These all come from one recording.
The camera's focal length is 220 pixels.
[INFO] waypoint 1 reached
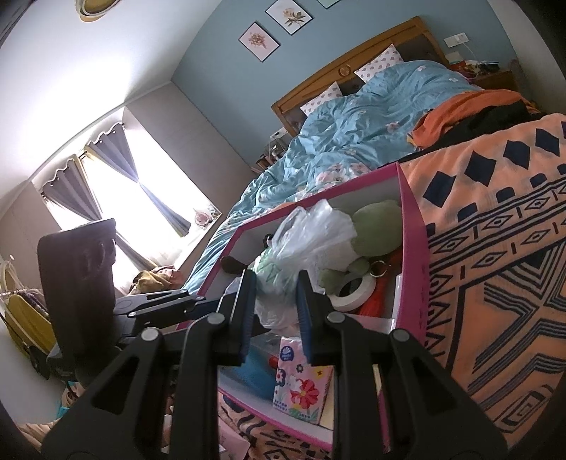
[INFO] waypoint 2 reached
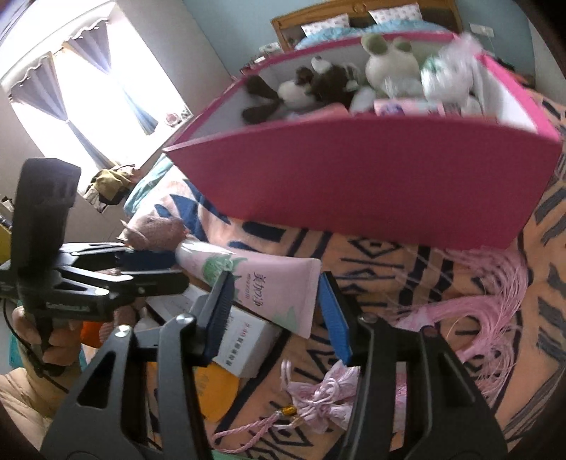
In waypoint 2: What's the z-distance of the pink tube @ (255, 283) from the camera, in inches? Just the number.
5.1
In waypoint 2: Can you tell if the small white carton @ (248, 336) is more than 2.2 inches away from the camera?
Yes
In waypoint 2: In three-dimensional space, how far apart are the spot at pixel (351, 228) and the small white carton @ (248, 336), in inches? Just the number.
4.3
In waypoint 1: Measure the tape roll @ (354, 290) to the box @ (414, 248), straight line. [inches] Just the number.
3.6
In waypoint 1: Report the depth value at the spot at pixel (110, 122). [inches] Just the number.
76.5
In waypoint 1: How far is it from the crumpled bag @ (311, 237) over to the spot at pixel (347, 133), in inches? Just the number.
38.8
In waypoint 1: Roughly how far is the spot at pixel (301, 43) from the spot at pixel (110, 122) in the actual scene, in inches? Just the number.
93.9
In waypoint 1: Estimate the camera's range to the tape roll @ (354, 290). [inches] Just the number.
8.4
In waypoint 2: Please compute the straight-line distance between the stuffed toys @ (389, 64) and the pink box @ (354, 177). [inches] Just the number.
6.8
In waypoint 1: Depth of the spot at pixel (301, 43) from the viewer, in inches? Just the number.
59.0
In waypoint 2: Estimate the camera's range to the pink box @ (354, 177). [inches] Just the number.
4.5
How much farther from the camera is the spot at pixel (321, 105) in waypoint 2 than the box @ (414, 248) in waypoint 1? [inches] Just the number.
4.5
